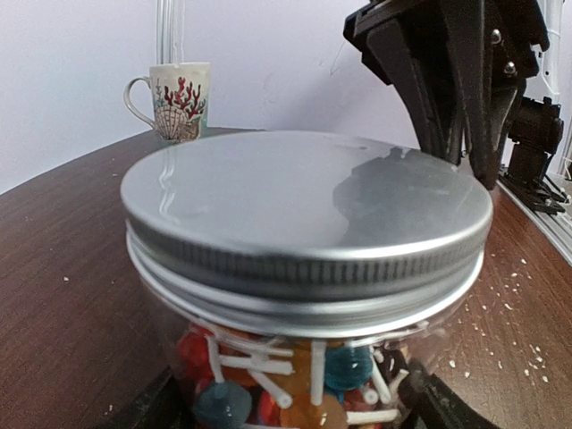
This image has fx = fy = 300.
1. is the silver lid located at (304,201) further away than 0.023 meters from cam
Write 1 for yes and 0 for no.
1
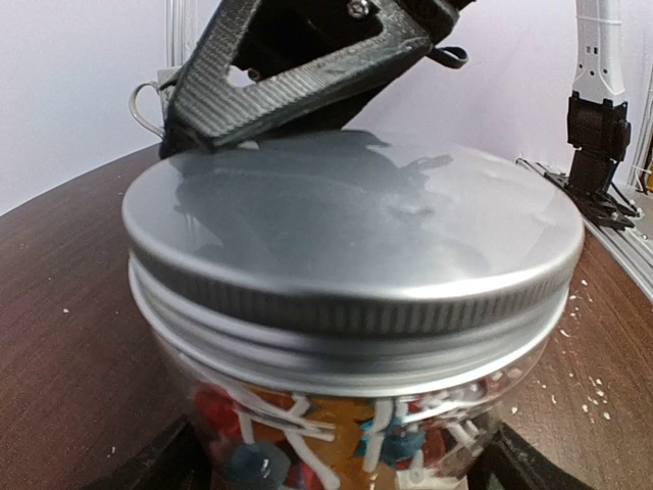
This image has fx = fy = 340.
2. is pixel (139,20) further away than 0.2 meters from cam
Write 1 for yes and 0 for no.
1
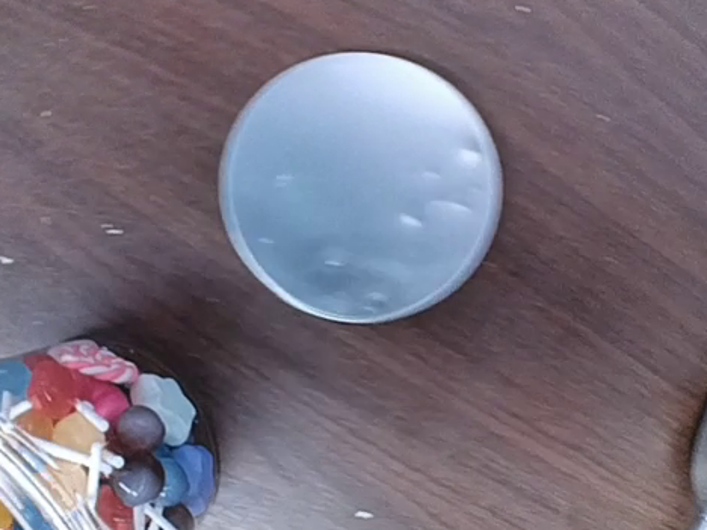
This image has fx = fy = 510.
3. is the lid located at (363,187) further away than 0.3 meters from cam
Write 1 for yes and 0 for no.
0
